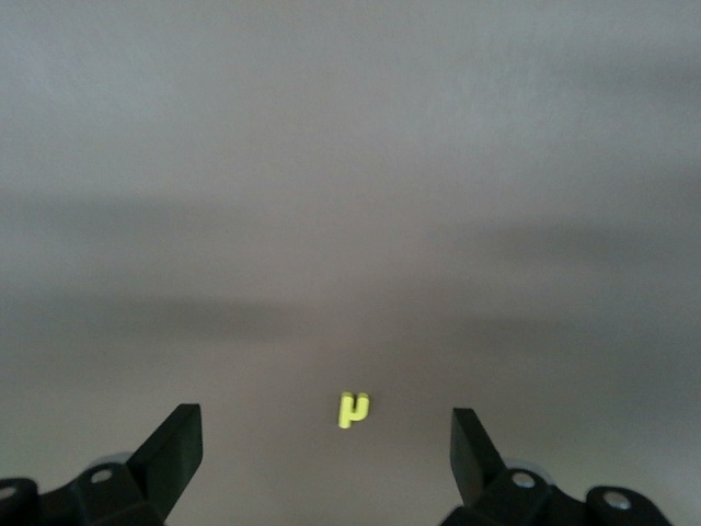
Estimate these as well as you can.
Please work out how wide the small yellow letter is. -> ~2.7 cm.
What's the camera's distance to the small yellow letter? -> ~39.2 cm.
